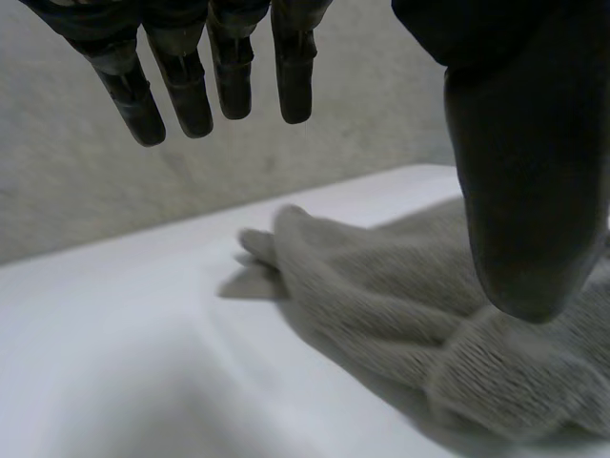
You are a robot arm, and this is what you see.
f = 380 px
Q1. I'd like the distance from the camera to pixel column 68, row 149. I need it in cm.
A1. ~54.7 cm

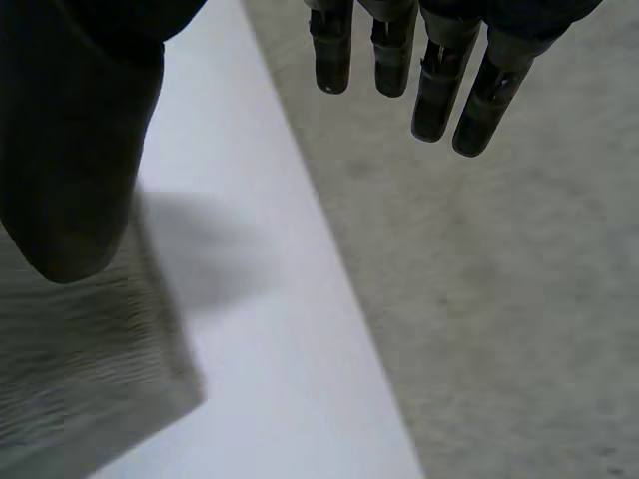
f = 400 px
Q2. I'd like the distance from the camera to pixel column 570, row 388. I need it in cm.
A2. ~43.9 cm

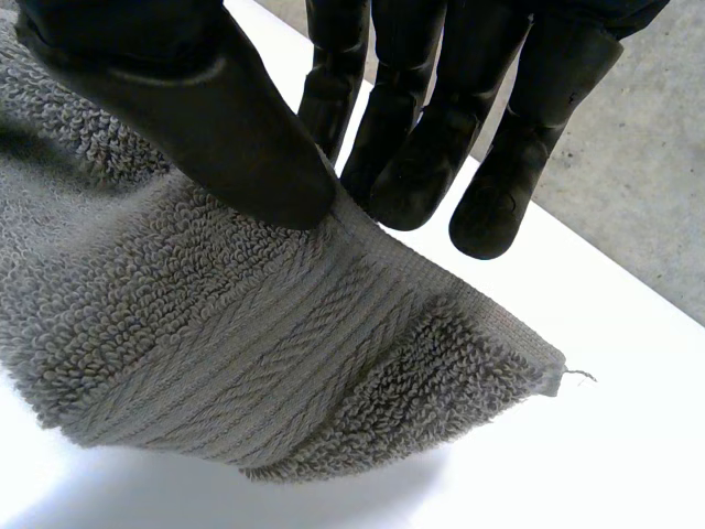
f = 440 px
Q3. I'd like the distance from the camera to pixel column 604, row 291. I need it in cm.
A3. ~52.0 cm

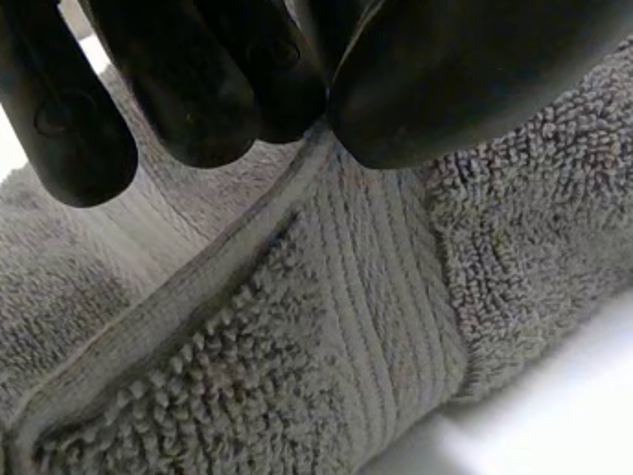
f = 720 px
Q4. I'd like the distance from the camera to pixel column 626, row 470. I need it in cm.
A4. ~23.4 cm

